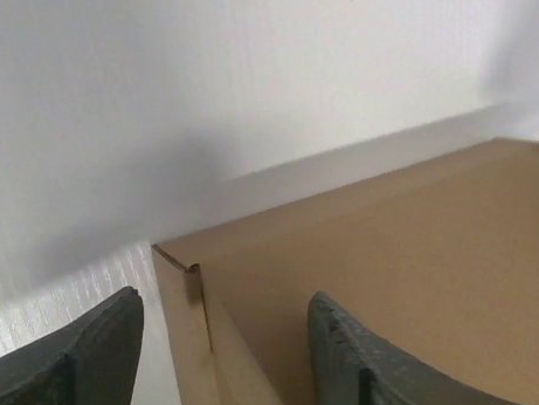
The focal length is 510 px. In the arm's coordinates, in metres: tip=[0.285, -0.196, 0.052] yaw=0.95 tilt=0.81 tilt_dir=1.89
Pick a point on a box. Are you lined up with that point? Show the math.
Box: pixel (451, 258)
Where the gripper would land if it went straight down: (194, 276)
Gap right in the picture ≈ 0.089 m
Gap up in the picture ≈ 0.001 m
Picture right, in the arm's axes = (cos(yaw), sin(yaw)) = (cos(0.95), sin(0.95)) = (0.582, 0.813)
Picture up, in the arm's axes = (-sin(yaw), cos(yaw)) = (-0.813, 0.582)
Move = gap right * picture right + gap up * picture up = 0.089 * (0.582, 0.813) + 0.001 * (-0.813, 0.582) = (0.051, 0.073) m
New position = tip + move = (0.285, -0.196) + (0.051, 0.073) = (0.336, -0.123) m
Length of the move = sqrt(0.051^2 + 0.073^2) = 0.089 m
Lined up (within 0.02 m)? 0.089 >= 0.02, so no
